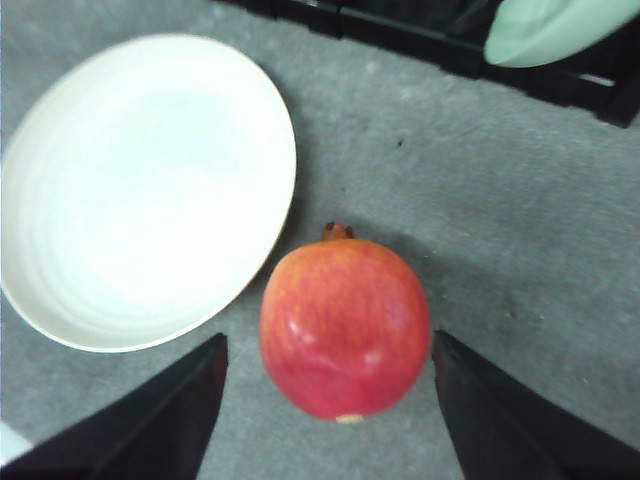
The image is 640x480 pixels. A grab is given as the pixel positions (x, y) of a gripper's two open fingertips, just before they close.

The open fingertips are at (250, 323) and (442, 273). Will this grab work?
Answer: Yes

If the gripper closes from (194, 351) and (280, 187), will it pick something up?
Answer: No

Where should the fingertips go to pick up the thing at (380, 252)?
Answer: [[304, 425], [389, 233]]

